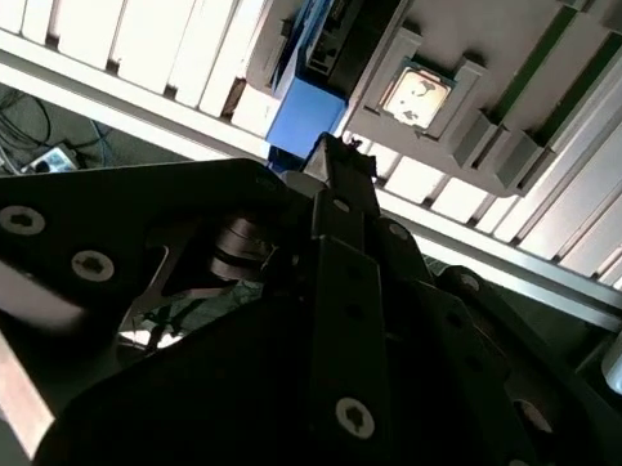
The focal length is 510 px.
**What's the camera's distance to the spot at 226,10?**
30.4 cm

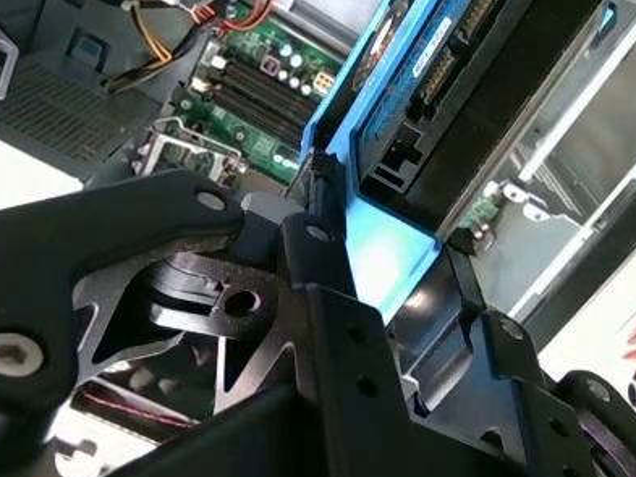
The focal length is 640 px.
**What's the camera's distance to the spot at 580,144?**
41.8 cm

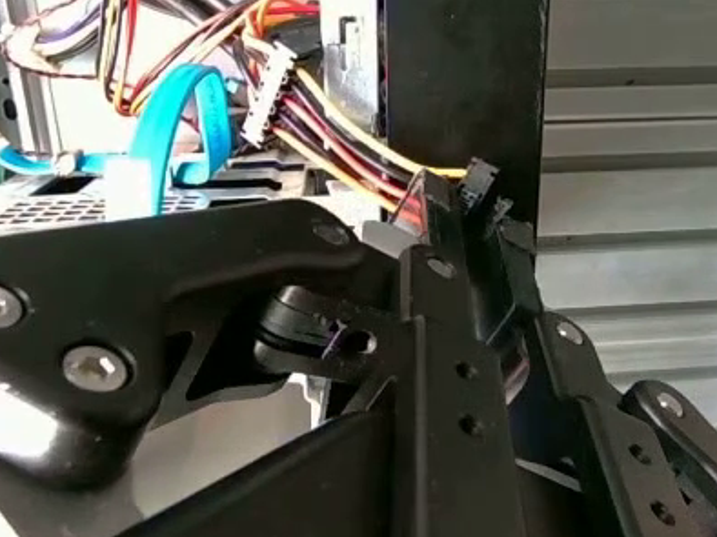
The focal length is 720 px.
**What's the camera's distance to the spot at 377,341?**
10.1 cm

